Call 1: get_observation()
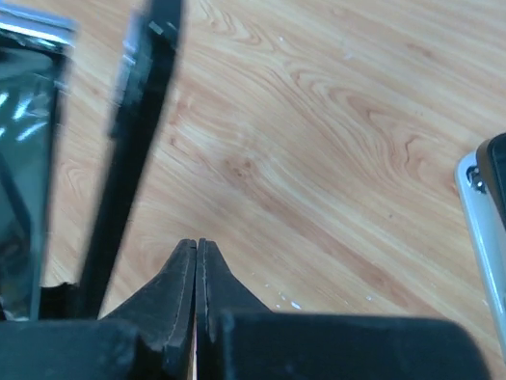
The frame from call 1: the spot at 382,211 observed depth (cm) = 33.7
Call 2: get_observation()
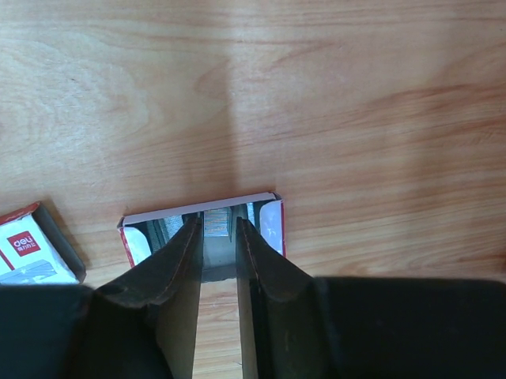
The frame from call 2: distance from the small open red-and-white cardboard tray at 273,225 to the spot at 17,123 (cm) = 11.2
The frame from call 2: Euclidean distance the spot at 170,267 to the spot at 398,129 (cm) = 11.6
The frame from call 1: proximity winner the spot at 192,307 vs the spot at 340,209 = spot at 192,307
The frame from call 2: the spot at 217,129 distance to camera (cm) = 13.8
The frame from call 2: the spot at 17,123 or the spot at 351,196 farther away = spot at 351,196
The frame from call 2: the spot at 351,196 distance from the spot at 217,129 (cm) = 7.1
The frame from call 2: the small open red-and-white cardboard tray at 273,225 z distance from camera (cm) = 15.1
